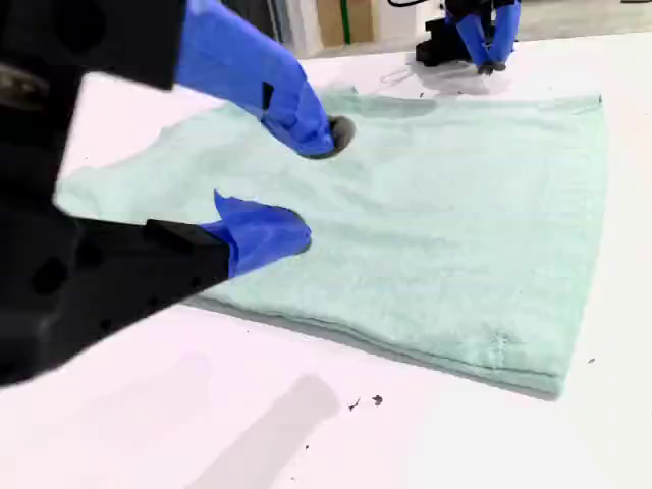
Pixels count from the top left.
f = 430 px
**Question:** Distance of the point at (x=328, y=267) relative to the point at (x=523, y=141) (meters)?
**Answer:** Roughly 0.148 m.

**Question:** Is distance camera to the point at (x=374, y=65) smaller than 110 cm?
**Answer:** Yes.

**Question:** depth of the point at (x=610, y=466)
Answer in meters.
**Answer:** Roughly 0.097 m.

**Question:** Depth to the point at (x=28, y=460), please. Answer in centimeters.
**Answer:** Roughly 11.8 cm.

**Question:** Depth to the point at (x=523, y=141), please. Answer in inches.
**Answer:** Roughly 9.7 in.

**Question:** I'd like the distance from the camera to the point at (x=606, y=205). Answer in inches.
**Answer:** Roughly 7.2 in.

